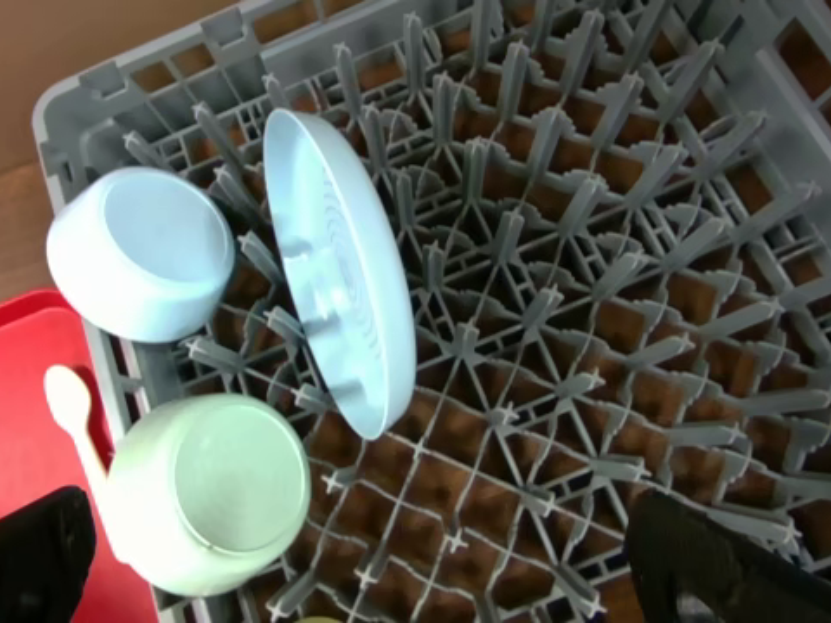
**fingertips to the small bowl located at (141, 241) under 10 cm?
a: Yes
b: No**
b: No

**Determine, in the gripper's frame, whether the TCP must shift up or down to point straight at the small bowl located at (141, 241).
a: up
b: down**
b: down

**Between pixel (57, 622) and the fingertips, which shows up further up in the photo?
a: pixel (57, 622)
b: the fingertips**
b: the fingertips

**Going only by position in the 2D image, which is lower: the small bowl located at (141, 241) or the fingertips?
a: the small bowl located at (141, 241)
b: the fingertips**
b: the fingertips

